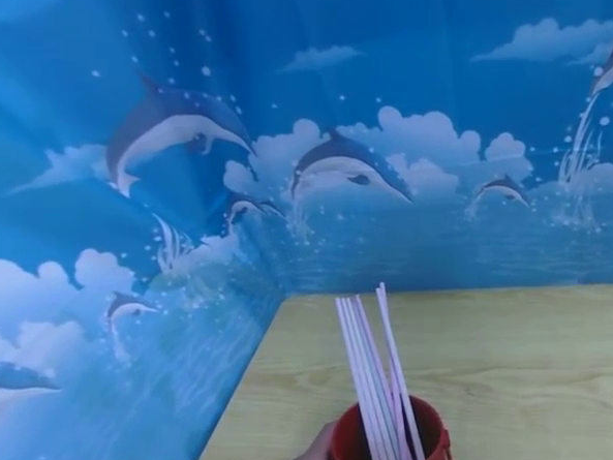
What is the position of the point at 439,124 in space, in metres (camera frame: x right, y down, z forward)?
(0.146, -0.128, 0.535)

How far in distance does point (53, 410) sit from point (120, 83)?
335mm

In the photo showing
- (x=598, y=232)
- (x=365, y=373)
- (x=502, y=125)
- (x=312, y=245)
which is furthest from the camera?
(x=312, y=245)

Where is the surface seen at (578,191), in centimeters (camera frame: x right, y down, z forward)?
(32.1, -5.2, 54.5)

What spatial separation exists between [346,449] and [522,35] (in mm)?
455

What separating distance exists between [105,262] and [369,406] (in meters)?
0.31

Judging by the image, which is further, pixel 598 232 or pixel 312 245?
pixel 312 245

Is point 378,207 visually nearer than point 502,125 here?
No

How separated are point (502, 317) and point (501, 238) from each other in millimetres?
124

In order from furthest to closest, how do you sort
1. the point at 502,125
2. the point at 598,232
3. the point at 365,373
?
the point at 598,232 → the point at 502,125 → the point at 365,373

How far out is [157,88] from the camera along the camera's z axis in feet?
1.81

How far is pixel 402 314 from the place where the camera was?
69.5cm

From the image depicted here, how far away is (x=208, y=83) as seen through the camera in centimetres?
59.0

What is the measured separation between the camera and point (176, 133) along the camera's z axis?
1.917ft

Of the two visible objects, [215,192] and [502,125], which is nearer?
[502,125]

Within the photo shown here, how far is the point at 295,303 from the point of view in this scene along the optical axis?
74.6 cm

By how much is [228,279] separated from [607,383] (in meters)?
0.50

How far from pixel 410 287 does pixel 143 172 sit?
404mm

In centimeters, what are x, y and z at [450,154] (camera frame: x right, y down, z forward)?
(16.5, -9.6, 55.2)

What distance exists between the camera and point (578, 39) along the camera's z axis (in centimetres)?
44.0

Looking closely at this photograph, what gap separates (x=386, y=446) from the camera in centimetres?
42.6

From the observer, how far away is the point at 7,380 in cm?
43.8

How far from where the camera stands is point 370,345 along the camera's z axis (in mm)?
443
